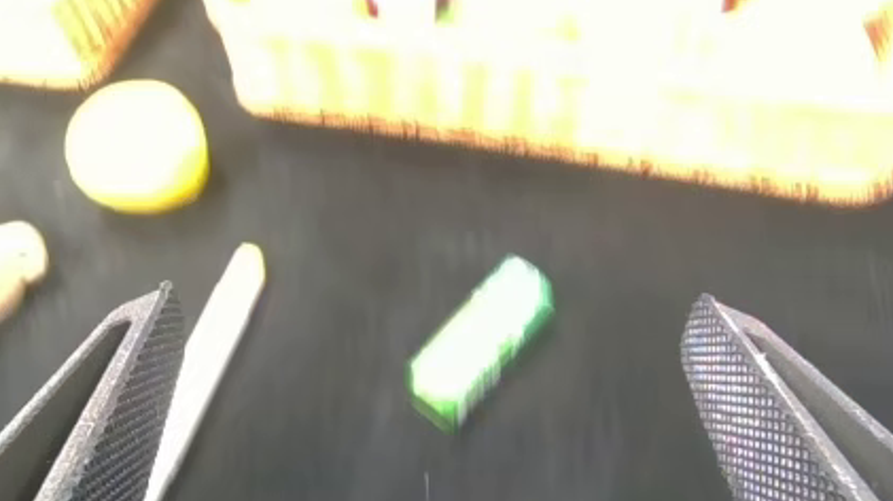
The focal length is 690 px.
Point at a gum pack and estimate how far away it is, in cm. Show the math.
Position in the image: (482, 340)
Endpoints: (420, 410), (540, 269)
Apparent span = sqrt((540 - 420)^2 + (410 - 269)^2) = 185 px
Physical span ≈ 9.2 cm
Depth = focal length * physical span / apparent span = 690 * 9.2 / 185 = 34.3 cm
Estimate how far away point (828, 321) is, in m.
0.33
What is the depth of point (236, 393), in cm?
35.1
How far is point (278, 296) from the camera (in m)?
0.38
